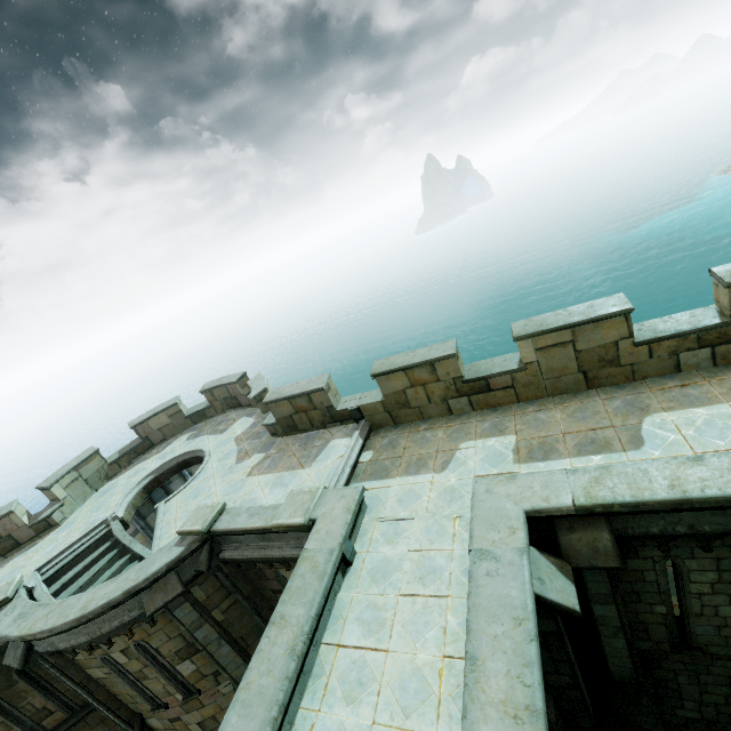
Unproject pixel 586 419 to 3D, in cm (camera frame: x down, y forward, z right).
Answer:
(115, 775, 468)

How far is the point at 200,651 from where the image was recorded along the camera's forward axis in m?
9.83

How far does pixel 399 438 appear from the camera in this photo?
394 inches

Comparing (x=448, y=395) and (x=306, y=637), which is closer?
(x=306, y=637)

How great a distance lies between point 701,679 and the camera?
7.00m

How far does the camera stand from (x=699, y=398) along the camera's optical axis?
7.06 metres

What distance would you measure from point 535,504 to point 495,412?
3656 mm

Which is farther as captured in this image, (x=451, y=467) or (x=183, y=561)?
(x=183, y=561)

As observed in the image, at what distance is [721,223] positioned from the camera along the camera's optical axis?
60344 mm

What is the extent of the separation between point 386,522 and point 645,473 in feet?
15.1

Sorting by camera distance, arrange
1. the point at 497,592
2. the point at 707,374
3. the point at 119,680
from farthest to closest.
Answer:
the point at 119,680
the point at 707,374
the point at 497,592

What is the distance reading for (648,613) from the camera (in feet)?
21.8

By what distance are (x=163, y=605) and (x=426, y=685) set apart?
22.2 feet

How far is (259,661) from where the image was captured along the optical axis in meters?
5.44

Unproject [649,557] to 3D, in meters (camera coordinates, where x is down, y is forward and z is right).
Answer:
(3.18, 6.04, 4.69)

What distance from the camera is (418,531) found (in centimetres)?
702

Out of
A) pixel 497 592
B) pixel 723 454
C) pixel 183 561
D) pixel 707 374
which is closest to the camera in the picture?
pixel 497 592

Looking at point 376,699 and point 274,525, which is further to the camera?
point 274,525

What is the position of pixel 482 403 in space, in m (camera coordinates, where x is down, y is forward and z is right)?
(1.00, 9.53, 3.05)

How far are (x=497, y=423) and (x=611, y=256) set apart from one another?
7983 cm

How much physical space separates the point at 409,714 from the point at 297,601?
7.51 feet

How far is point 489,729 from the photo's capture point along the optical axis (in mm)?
3754

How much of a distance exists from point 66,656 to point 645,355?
16028mm
